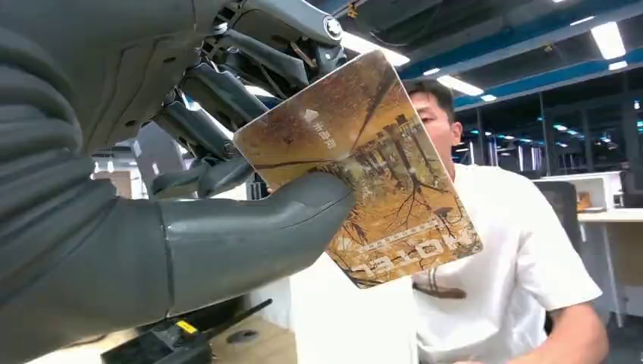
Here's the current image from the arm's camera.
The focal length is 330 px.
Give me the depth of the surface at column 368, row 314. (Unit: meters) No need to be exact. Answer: Looks like 0.43 m.
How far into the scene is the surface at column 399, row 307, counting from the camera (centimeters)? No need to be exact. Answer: It's about 46 cm away.
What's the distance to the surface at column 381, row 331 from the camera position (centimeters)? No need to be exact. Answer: Around 44 cm.
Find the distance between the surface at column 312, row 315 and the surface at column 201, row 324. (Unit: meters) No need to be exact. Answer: They're about 0.37 m apart.
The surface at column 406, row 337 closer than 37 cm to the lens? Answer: No
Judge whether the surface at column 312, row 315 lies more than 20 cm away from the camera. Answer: Yes
